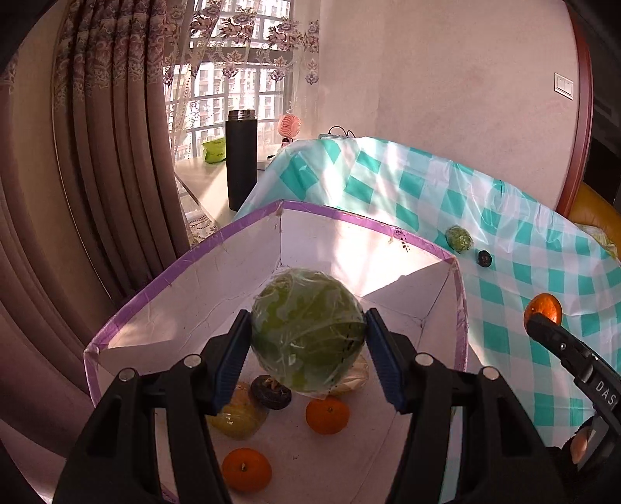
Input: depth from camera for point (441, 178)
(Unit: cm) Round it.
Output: The camera is 49 centimetres from point (441, 178).
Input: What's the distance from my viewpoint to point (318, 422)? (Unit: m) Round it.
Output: The depth is 0.18 metres.
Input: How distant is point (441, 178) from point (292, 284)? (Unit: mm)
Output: ~540 millimetres
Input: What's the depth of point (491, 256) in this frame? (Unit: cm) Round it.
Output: Estimated at 44 centimetres.
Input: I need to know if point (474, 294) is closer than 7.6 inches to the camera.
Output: no
